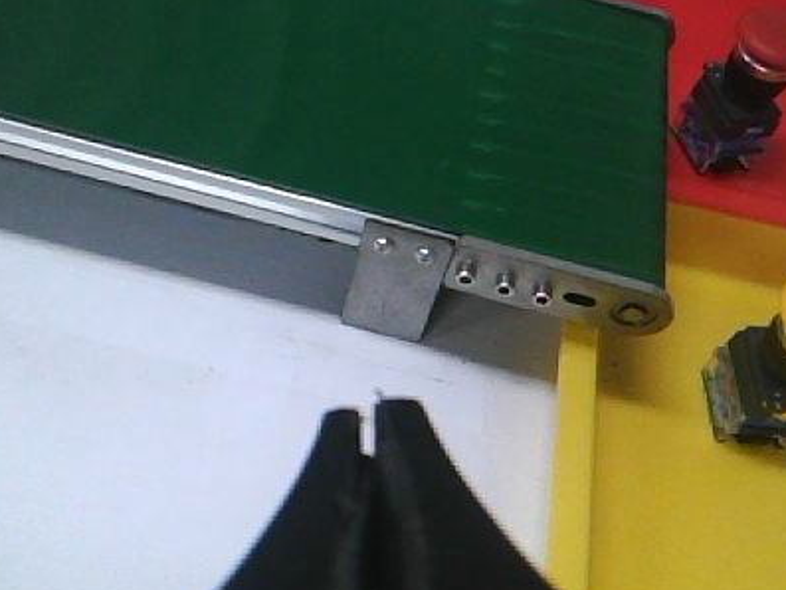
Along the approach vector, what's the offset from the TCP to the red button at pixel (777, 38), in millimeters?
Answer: 322
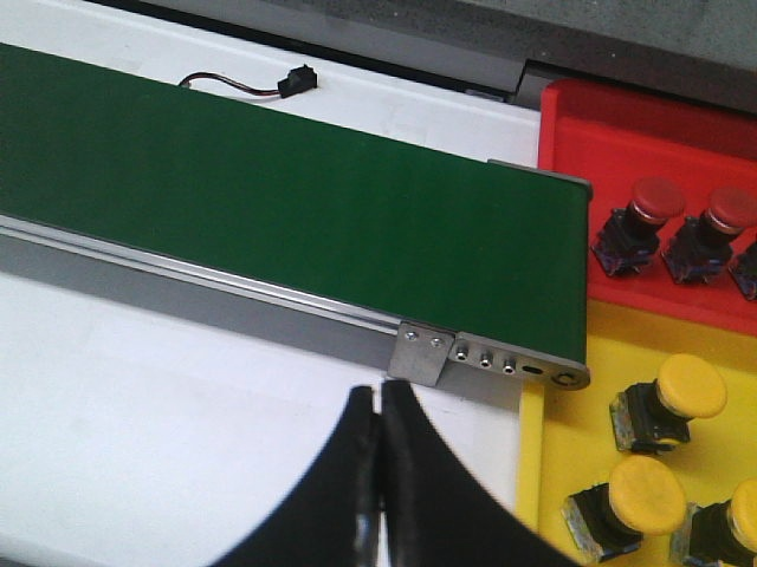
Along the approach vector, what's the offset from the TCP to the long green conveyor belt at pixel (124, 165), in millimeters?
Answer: 295
